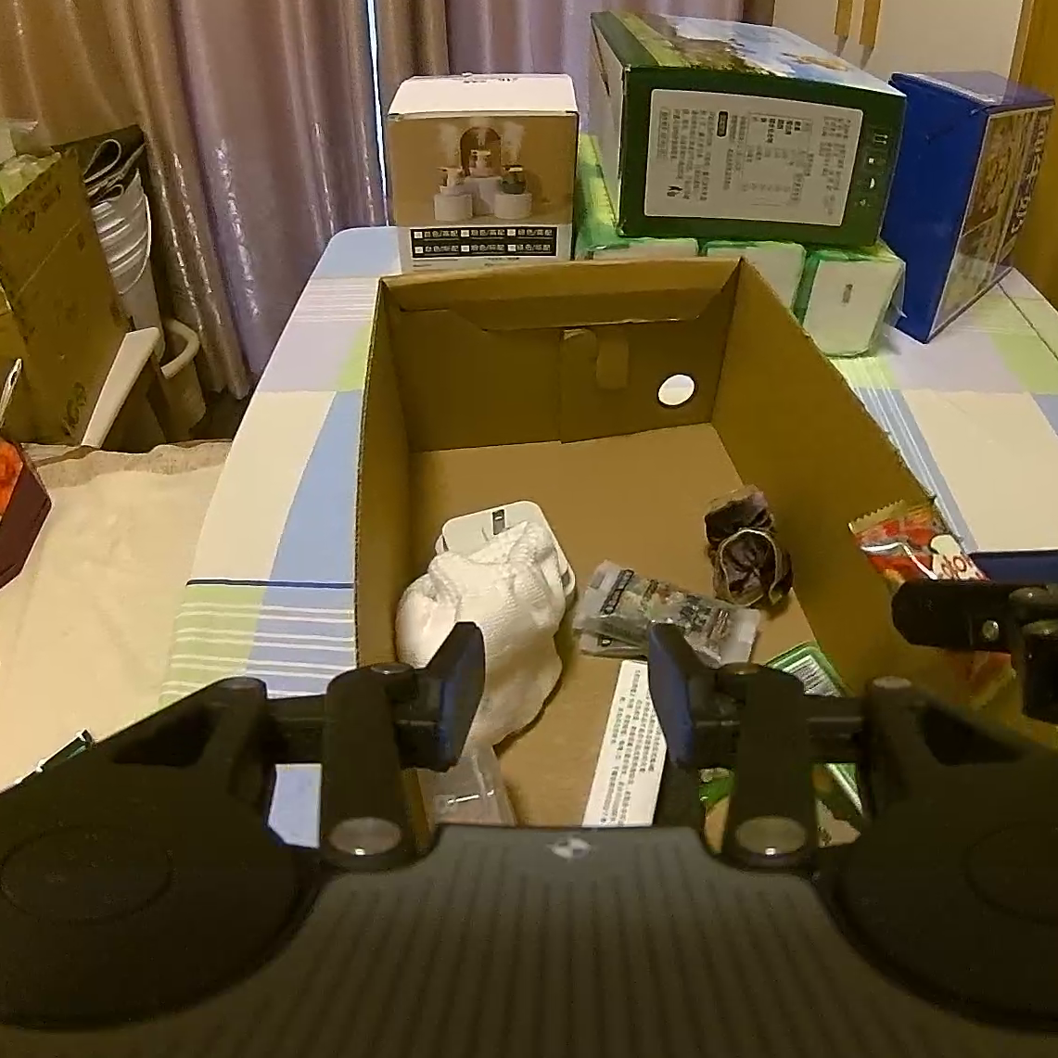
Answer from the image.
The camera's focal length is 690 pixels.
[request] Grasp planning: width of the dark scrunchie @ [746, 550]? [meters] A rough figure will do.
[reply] Approx. 0.04 meters
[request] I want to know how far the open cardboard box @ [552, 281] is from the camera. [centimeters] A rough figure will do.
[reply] Approx. 37 centimeters
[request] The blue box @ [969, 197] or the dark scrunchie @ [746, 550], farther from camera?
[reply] The blue box
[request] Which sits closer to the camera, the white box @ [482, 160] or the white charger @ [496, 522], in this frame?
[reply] The white charger
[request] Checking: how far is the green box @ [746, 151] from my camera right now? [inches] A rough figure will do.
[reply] Approx. 17 inches
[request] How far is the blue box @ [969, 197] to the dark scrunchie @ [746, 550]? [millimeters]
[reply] Approx. 371 millimeters
